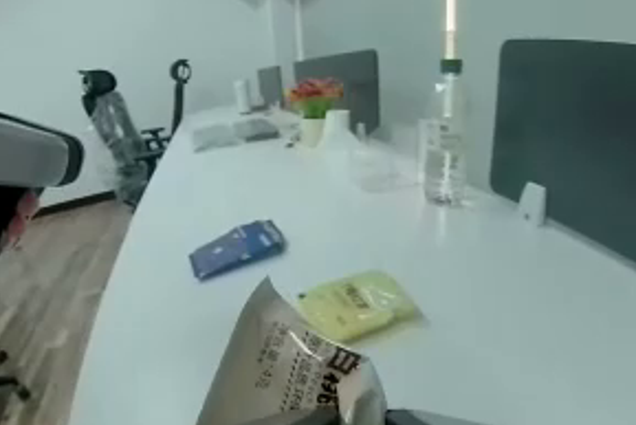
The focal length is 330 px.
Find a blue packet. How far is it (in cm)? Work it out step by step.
Position in the image: (245, 243)
Opposite edges: (193, 263), (280, 231)
Span in pixels = √((280 − 193)² + (263 − 231)²) = 93 px
Physical span ≈ 11.5 cm
Depth = focal length × physical span ÷ span in pixels = 330 × 11.5 ÷ 93 = 40.8 cm
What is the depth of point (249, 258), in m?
0.38
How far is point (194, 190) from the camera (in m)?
0.64
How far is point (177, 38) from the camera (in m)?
2.47
